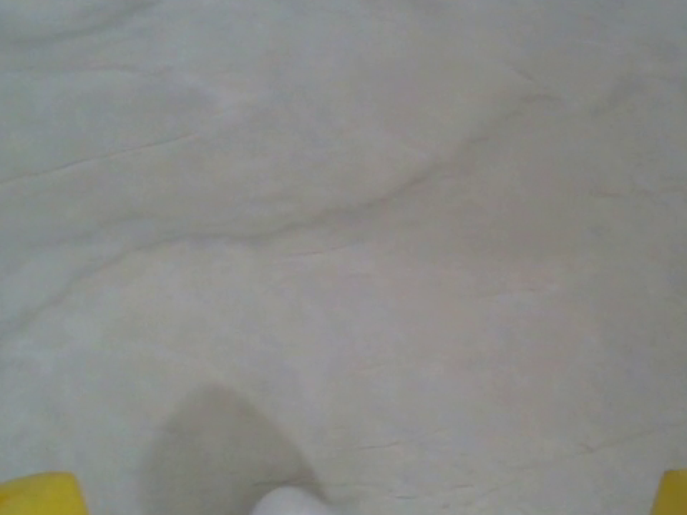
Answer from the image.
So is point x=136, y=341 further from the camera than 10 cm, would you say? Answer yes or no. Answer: yes
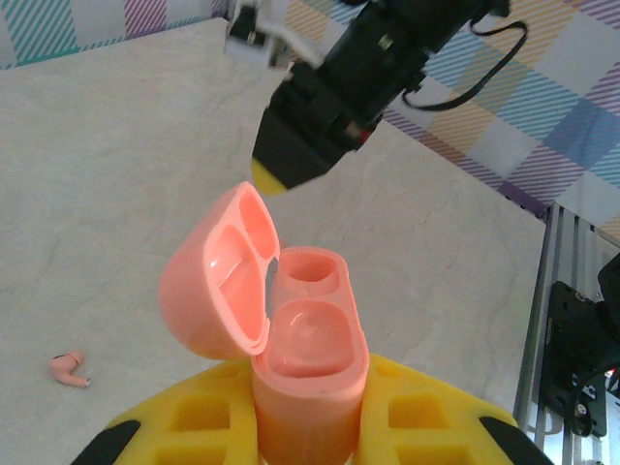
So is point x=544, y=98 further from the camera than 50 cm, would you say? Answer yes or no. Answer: yes
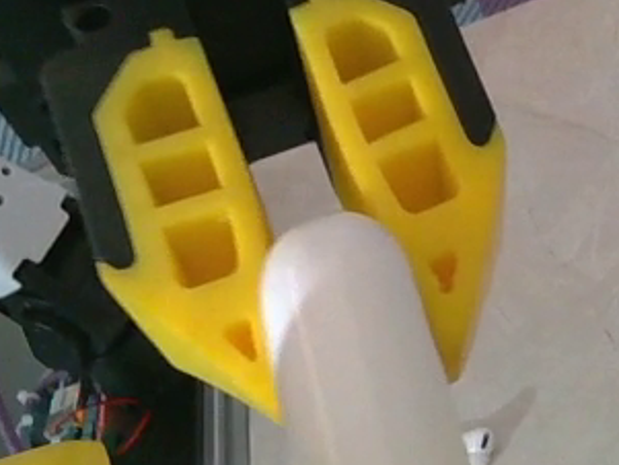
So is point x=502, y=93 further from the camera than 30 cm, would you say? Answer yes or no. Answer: yes
